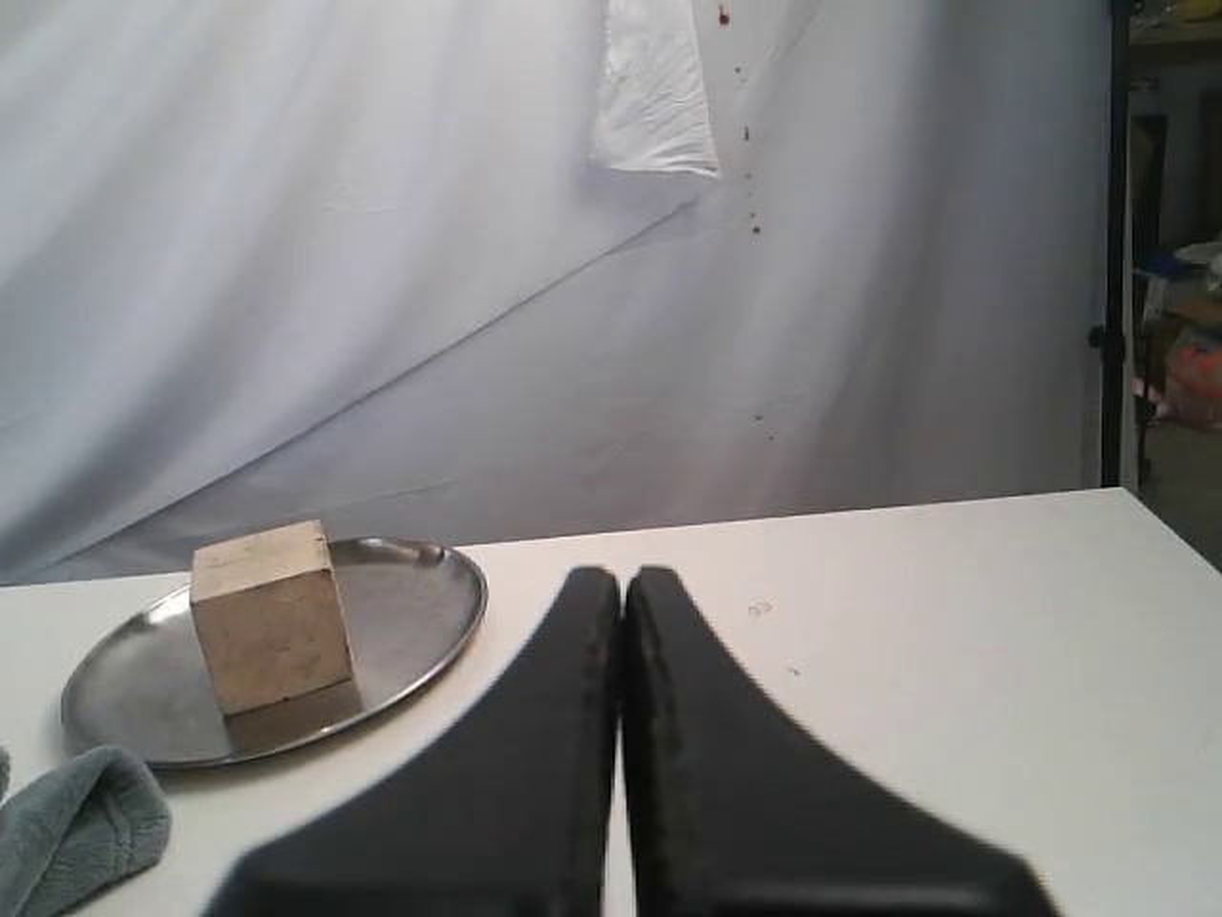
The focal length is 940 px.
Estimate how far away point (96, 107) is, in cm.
112.7
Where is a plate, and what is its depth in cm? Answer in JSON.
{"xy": [138, 696], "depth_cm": 59.1}
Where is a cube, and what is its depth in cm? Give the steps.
Location: (264, 597)
Opposite edges: (248, 535), (288, 698)
Size in the image = √((288 - 248)² + (698 - 535)²) = 168 px
Physical size ≈ 10.8 cm
Distance from the camera = focal length × physical size / size in the image = 940 × 10.8 / 168 = 60.4 cm
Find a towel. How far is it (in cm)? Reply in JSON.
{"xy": [86, 826], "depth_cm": 43.9}
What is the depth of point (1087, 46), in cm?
113.0
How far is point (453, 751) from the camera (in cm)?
7.3
